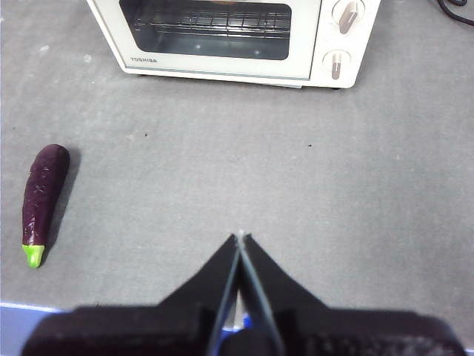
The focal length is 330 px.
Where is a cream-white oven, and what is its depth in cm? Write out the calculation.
Pixel: (297, 44)
Opposite edges: (109, 43), (366, 43)
Size in the image = 366 - 109 = 257 px
True size ≈ 36.4 cm
Depth = focal length · true size / size in the image = 330 · 36.4 / 257 = 46.7 cm
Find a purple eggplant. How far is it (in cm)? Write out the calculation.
Pixel: (48, 170)
Opposite edges: (25, 253), (56, 144)
Size in the image = √((56 - 25)² + (253 - 144)²) = 113 px
True size ≈ 15.1 cm
Depth = focal length · true size / size in the image = 330 · 15.1 / 113 = 44.1 cm
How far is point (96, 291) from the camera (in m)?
0.411
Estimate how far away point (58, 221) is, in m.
0.454
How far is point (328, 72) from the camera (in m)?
0.480
